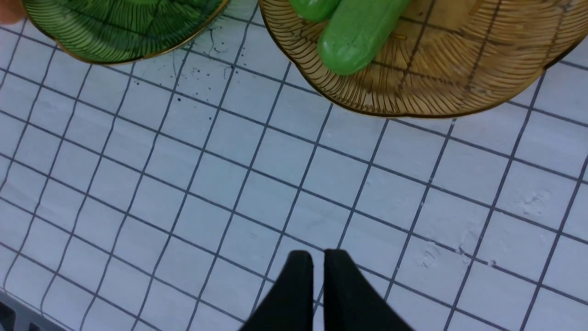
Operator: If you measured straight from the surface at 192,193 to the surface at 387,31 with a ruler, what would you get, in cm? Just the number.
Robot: 21.3
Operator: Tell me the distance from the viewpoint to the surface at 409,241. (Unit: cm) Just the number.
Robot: 33.2
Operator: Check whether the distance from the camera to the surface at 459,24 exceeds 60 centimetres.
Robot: no
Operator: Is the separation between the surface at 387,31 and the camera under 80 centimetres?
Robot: yes
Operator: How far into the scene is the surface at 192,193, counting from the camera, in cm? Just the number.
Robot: 37.4
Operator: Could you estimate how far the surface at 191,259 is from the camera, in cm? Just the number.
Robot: 36.9
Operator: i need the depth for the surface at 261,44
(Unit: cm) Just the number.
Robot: 37.4
